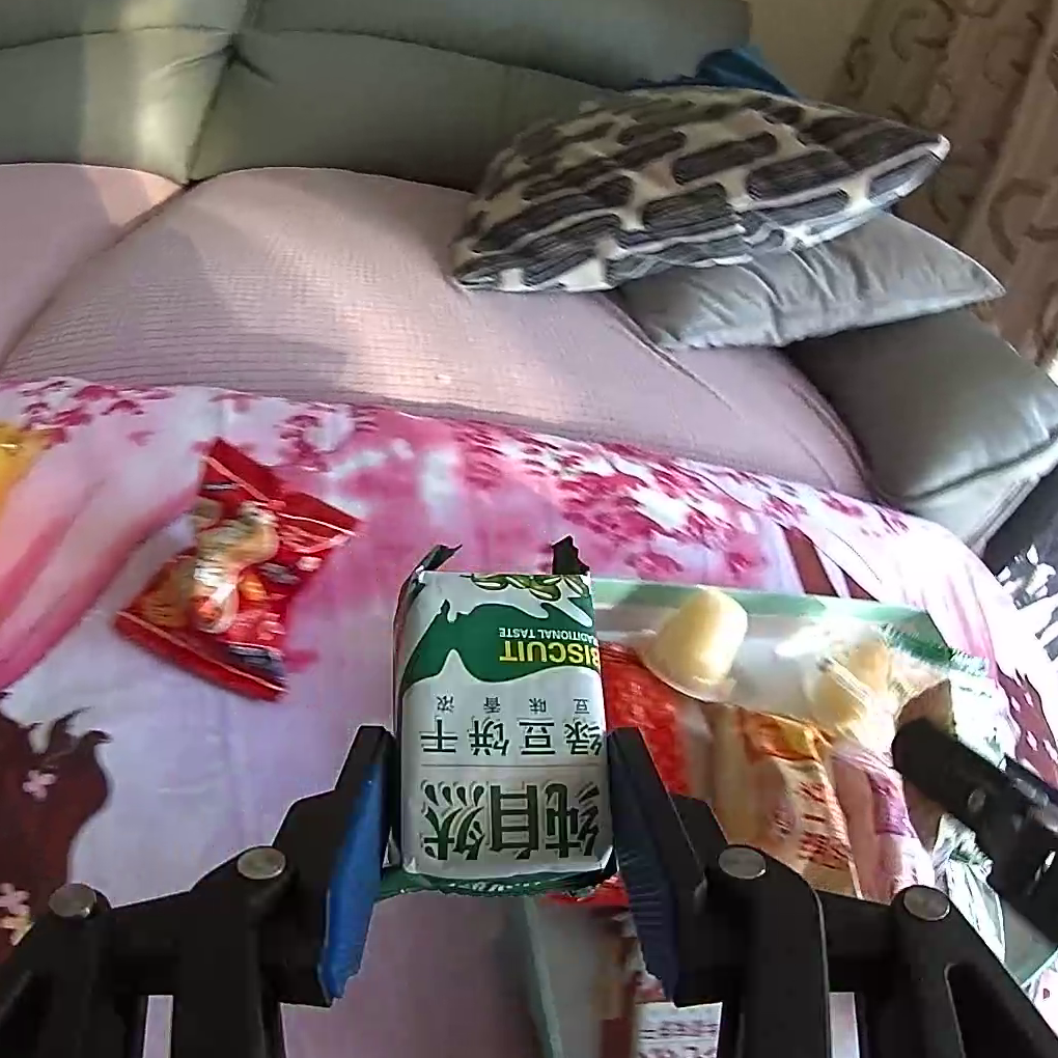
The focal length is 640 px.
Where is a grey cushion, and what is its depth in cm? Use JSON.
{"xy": [807, 283], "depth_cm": 48.0}
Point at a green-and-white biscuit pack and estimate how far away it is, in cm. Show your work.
Location: (502, 729)
Endpoints: (394, 727), (605, 714)
Size in the image = √((605 - 394)² + (727 - 714)²) = 211 px
Real size ≈ 3.9 cm
Depth = focal length × real size / size in the image = 640 × 3.9 / 211 = 11.8 cm
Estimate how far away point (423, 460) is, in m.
0.325
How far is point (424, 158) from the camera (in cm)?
71.4
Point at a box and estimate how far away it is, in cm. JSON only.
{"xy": [858, 609], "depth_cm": 31.8}
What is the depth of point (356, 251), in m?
0.460
